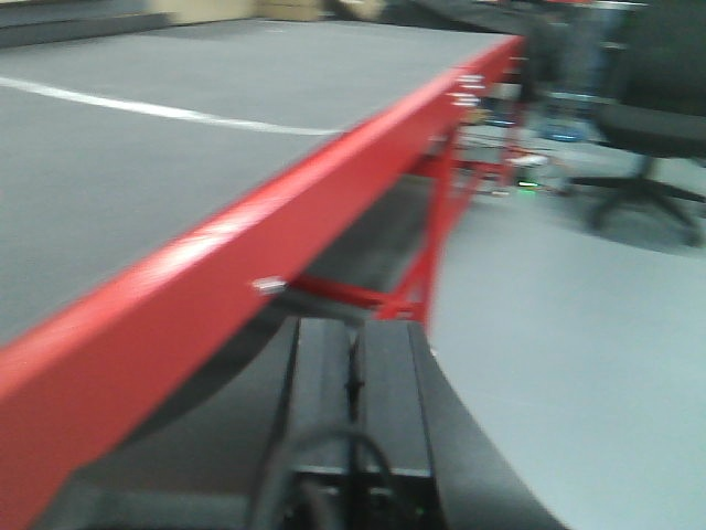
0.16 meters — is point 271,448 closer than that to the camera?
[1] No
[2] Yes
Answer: 2
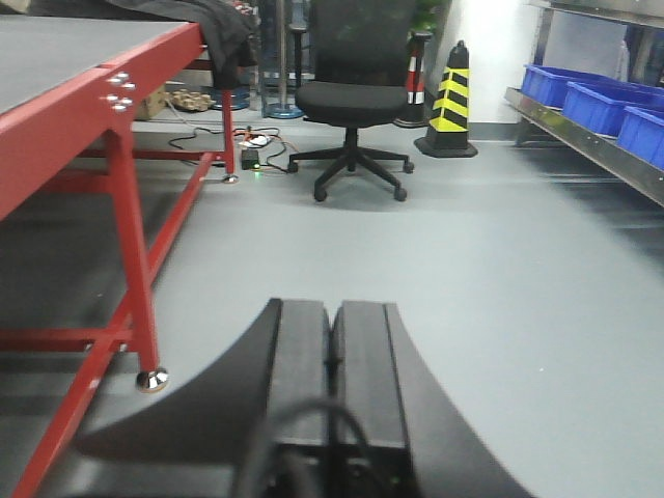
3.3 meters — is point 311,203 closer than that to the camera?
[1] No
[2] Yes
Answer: 2
